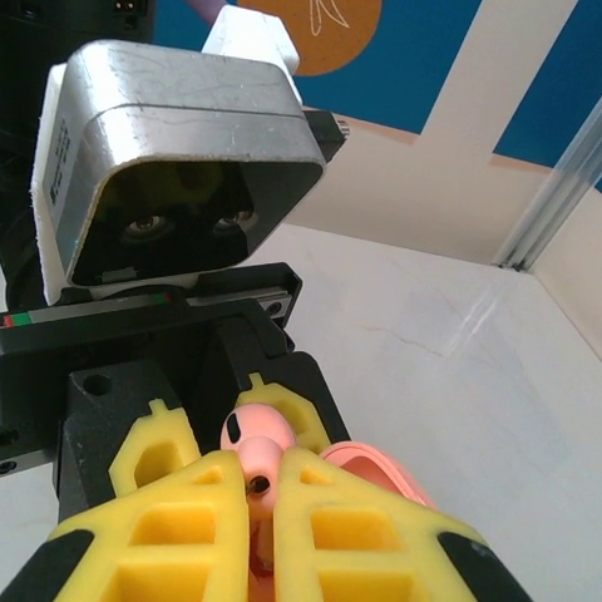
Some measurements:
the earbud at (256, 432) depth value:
3.4 inches
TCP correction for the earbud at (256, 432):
0.0 inches left / 0.5 inches up
